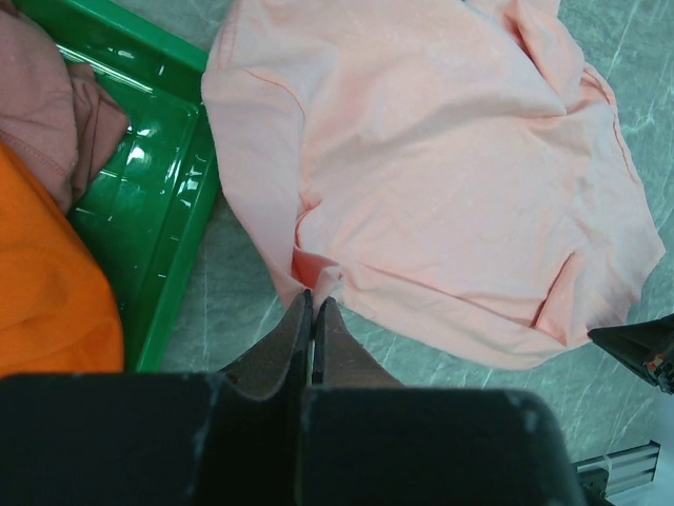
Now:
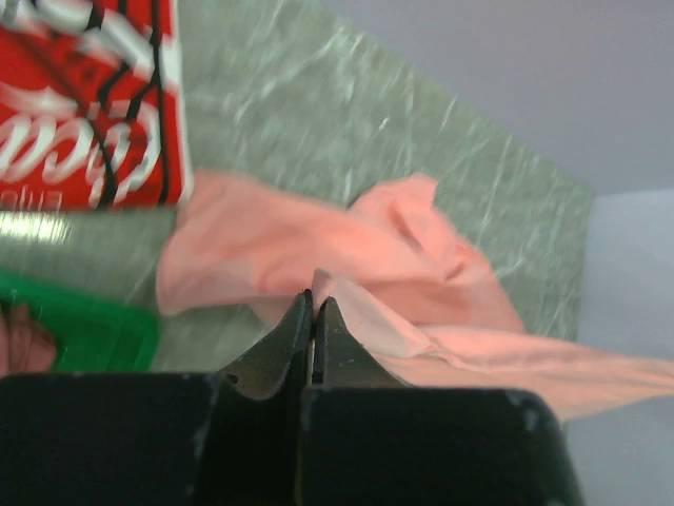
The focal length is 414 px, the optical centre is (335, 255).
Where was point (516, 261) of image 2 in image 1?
[645, 119]
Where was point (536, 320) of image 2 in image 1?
[658, 198]
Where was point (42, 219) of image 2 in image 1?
out of view
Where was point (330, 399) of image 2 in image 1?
on the gripper
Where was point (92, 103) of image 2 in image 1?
out of view
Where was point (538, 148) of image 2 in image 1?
out of view
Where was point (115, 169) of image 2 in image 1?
out of view
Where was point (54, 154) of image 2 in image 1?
out of view
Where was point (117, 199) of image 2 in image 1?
out of view
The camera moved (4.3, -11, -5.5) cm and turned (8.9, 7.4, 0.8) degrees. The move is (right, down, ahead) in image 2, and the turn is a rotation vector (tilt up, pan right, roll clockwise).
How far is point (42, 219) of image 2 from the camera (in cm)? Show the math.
In image 1: out of view, so can't triangulate
Estimated depth ≈ 30.1 cm
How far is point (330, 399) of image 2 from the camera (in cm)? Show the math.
In image 1: it moves with the camera, so can't triangulate
Estimated depth ≈ 3.3 cm
